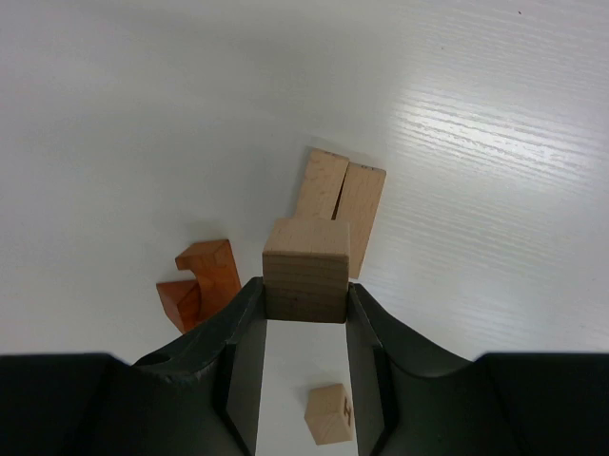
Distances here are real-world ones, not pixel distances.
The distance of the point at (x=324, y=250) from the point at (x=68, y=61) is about 24 cm.
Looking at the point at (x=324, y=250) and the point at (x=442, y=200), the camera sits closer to the point at (x=324, y=250).
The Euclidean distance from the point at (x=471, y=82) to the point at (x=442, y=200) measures 7 cm.
